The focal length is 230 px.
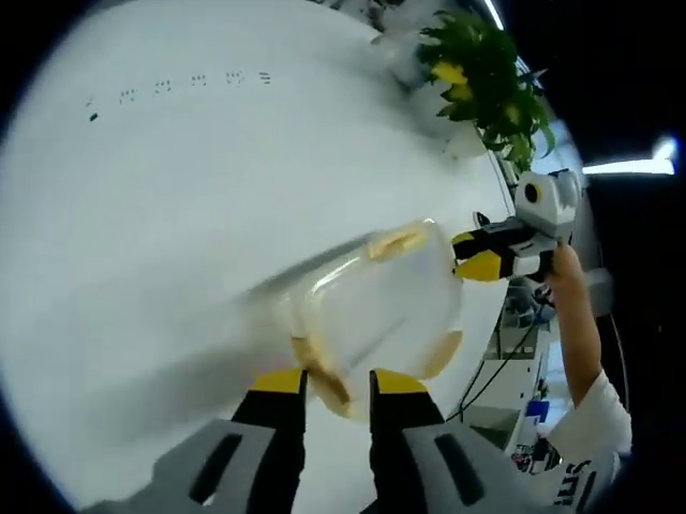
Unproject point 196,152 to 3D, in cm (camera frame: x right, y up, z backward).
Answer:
(-12.6, 9.9, -15.0)

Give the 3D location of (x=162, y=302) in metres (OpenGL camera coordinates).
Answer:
(-0.128, -0.027, -0.123)

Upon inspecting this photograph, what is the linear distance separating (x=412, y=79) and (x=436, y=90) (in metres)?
0.093

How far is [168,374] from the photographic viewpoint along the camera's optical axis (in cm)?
11.5

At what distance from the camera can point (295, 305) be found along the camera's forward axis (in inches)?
7.28

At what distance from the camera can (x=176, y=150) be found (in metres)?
0.138

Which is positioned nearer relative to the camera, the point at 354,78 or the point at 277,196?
the point at 277,196

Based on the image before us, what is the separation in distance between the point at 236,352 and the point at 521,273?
261 mm

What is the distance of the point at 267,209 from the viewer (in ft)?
0.609

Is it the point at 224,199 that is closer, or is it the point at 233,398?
the point at 233,398

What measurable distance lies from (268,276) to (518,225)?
25.9cm

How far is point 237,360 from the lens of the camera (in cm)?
15.0

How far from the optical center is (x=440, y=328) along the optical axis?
11.79 inches

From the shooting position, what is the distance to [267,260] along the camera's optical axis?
17.9 cm

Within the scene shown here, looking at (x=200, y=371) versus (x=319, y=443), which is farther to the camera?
(x=319, y=443)

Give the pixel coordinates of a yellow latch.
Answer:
[332, 388]

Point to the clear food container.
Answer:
(378, 312)

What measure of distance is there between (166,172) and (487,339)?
64.0 cm

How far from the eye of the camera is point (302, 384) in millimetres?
95
